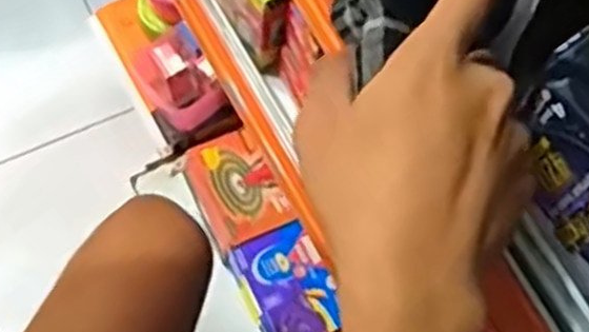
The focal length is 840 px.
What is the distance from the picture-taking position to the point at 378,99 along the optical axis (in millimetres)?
331

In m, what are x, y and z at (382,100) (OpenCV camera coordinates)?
(0.034, -0.026, 0.330)

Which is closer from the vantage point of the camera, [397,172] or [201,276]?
[397,172]

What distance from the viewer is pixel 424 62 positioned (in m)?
0.33

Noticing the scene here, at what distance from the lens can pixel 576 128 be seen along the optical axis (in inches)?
13.09

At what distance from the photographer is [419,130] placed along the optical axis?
320mm

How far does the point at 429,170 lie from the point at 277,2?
1.087ft

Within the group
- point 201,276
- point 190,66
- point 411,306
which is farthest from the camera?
point 190,66

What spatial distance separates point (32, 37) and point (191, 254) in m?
0.89

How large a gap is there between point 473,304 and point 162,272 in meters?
0.37

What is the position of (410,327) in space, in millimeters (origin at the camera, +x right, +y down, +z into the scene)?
(40, 56, 295)

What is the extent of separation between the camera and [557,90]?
1.098 feet

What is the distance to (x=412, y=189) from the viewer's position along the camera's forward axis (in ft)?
1.03

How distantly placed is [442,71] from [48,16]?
117.9 cm

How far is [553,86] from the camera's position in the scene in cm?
33.5

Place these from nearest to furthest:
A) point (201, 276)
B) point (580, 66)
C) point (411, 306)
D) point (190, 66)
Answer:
point (411, 306), point (580, 66), point (201, 276), point (190, 66)

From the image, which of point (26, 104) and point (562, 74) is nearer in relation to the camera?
point (562, 74)

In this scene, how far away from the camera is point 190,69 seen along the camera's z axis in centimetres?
107.6

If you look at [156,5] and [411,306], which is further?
[156,5]

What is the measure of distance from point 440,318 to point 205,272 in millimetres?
383

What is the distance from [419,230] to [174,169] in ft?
2.67

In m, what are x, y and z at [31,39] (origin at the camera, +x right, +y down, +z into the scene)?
(-0.445, -0.213, 1.398)

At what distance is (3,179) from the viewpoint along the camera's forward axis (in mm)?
1206
